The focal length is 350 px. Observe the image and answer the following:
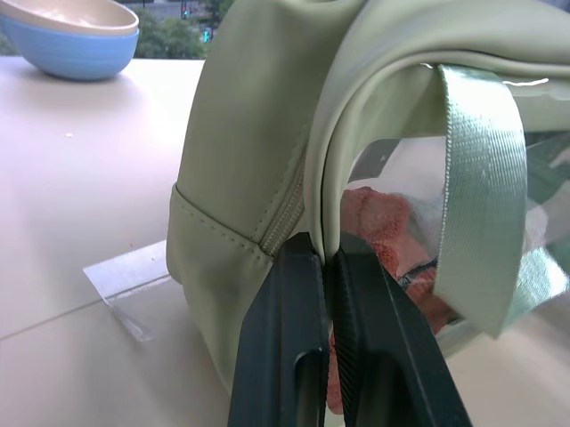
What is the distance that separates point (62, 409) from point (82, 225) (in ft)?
0.41

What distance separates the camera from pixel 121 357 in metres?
0.17

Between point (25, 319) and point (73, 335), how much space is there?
27 mm

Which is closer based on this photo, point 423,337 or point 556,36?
point 423,337

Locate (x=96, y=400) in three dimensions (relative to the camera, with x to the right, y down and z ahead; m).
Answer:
(-0.082, 0.081, 0.150)

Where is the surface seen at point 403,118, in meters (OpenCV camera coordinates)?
(0.030, -0.025, 0.090)

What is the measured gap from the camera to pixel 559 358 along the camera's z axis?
217 millimetres

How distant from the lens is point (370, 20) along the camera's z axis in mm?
84

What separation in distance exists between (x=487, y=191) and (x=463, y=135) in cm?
1.6

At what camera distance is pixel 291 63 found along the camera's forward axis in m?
0.10

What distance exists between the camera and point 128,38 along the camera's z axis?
1.345ft

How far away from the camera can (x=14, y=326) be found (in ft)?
0.56

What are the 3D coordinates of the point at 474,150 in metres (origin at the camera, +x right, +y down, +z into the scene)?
(0.047, -0.016, 0.086)

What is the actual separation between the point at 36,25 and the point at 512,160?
1.523 feet

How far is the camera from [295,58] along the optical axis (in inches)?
3.74

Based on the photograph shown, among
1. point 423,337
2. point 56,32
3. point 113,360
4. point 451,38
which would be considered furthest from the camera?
point 56,32

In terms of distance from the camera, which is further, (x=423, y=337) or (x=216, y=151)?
(x=216, y=151)

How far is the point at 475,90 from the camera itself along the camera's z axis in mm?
85

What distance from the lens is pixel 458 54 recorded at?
8.5 centimetres

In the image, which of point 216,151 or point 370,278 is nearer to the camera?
point 370,278

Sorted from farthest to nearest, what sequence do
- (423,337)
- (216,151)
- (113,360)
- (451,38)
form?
(113,360)
(216,151)
(451,38)
(423,337)

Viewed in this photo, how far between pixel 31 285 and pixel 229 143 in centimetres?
15.9
